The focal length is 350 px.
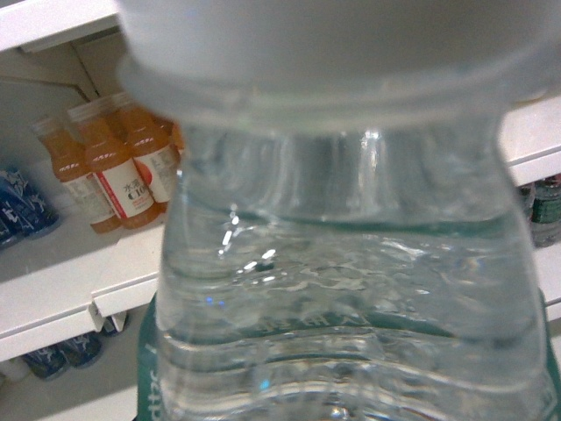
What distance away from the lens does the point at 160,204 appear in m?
0.581

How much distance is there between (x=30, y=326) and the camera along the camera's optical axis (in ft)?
1.414

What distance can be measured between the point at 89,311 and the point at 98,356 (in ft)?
1.421

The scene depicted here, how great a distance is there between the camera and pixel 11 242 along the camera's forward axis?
0.674 m

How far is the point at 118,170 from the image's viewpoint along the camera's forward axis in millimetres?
527

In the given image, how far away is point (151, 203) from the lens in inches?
22.50

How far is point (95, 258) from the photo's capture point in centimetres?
53.4

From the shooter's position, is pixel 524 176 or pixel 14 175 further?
pixel 14 175

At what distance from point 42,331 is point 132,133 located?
0.298m

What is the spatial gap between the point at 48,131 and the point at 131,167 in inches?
5.35

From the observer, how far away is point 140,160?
53.9cm

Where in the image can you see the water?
[351,290]

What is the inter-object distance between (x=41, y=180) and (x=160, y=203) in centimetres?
29.4

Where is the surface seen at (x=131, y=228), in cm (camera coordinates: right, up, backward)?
(-25.4, -1.7, -56.8)

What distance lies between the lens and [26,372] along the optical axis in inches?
31.04

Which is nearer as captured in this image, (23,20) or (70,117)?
(23,20)

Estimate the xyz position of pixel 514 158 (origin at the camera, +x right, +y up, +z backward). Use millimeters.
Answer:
(288, 75, -437)

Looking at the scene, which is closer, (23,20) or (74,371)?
(23,20)
